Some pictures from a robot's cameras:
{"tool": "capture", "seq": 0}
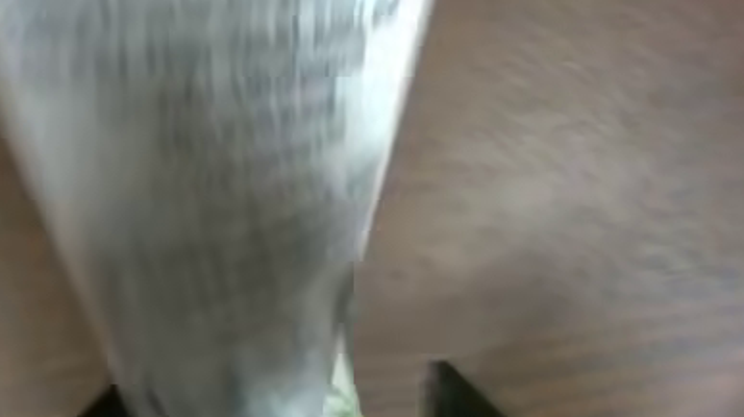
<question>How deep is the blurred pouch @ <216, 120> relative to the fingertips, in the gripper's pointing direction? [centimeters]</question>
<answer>1 cm</answer>
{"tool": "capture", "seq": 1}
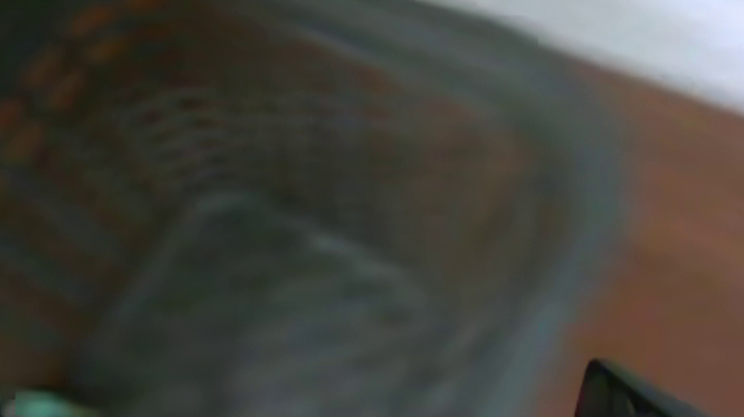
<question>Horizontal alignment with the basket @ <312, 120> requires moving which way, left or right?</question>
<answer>right</answer>
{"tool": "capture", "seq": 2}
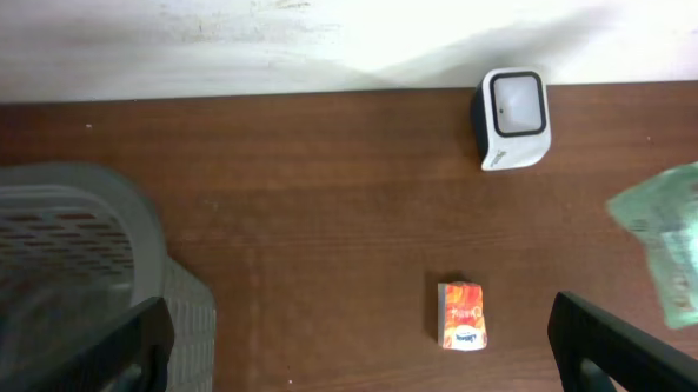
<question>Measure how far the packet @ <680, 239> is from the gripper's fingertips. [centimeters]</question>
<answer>28 cm</answer>
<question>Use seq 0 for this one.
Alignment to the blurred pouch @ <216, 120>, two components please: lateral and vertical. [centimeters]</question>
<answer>1 cm left and 4 cm up</answer>
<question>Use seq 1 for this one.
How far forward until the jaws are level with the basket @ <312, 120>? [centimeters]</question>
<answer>28 cm</answer>
